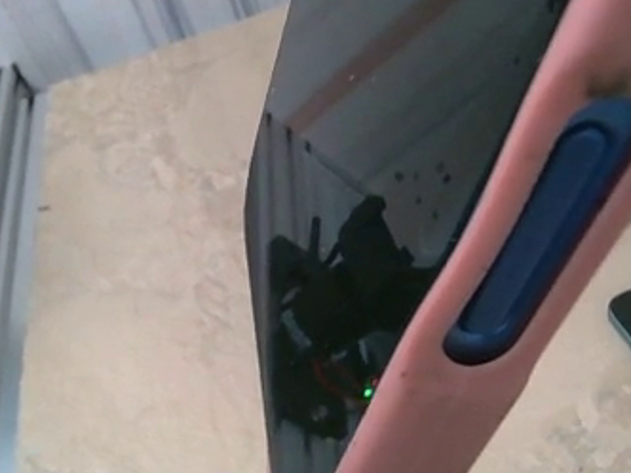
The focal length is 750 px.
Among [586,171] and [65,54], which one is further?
[65,54]

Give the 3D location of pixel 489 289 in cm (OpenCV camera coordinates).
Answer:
(1.4, 0.4, 6.0)

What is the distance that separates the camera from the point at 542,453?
1.199 ft

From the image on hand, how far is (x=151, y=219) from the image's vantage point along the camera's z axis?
1.835ft

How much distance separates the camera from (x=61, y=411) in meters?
0.46

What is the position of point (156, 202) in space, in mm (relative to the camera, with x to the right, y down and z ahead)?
(-121, -26, 572)

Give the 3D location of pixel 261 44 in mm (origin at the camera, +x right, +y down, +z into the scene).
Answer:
(-50, -176, 693)

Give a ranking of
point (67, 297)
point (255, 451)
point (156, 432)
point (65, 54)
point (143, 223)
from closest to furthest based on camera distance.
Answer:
point (255, 451) < point (156, 432) < point (67, 297) < point (143, 223) < point (65, 54)

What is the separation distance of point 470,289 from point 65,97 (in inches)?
28.17

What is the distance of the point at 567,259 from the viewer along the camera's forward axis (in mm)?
59

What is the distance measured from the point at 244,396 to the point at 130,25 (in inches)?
19.60

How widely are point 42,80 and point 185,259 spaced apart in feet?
1.30

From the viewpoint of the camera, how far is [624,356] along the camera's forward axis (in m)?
0.39

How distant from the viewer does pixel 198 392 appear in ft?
1.45

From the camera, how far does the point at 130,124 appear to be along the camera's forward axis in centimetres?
65.7

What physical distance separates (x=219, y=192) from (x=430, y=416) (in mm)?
504

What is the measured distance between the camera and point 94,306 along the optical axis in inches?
20.14

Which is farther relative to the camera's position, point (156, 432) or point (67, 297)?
point (67, 297)

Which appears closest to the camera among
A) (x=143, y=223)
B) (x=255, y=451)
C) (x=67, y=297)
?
(x=255, y=451)

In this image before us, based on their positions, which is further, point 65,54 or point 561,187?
point 65,54

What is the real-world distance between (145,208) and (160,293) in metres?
0.09

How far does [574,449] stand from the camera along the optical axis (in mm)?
363

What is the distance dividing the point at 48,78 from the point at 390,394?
82.1cm
